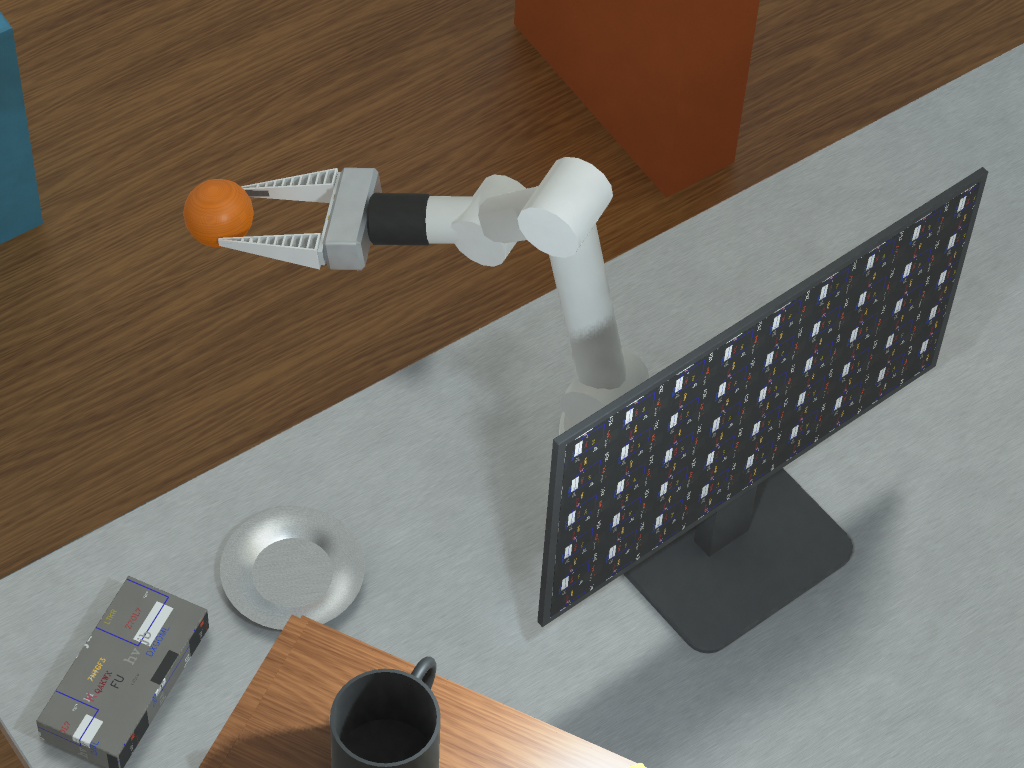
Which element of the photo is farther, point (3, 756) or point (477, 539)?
point (3, 756)

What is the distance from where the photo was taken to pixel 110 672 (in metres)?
2.927

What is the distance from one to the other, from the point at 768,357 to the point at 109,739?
2.477ft

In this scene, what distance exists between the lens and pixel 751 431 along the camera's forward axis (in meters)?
2.874

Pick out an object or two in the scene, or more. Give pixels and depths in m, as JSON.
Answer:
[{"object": "monitor", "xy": [732, 428], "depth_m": 2.838}, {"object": "box", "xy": [123, 674], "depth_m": 2.927}]

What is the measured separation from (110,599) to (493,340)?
0.523 metres

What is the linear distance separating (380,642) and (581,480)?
1.340ft

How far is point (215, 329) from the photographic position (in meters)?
4.193

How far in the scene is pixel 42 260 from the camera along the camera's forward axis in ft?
13.951

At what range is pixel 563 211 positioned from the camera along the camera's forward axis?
9.256ft

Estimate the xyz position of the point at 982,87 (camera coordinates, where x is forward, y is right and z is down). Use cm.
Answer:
(346.2, 56.0, -35.3)

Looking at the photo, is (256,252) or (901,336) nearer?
(901,336)

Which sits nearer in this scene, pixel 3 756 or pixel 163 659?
pixel 163 659

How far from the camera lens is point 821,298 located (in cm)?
275.9

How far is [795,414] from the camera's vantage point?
9.570ft

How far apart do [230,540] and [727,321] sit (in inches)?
24.38

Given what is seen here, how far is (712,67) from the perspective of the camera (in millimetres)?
4159

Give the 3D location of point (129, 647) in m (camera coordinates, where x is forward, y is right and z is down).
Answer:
(2.945, -0.387, 0.267)
